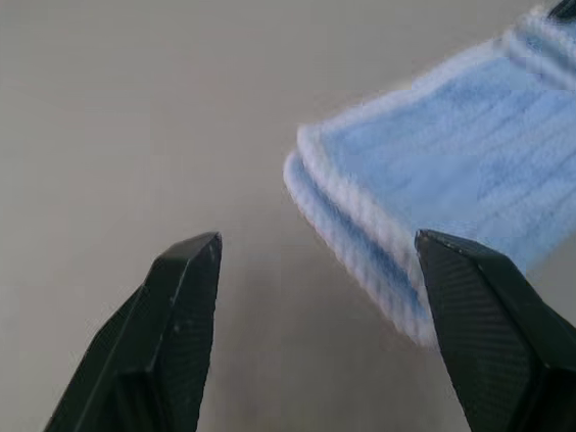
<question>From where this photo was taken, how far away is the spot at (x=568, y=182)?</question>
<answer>0.152 m.</answer>
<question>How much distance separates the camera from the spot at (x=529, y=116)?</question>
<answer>0.185 m.</answer>
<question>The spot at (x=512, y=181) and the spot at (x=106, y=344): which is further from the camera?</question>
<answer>The spot at (x=512, y=181).</answer>
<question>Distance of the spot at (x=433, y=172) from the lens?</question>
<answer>0.161 m.</answer>
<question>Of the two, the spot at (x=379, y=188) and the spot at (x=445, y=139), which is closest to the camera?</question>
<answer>The spot at (x=379, y=188).</answer>
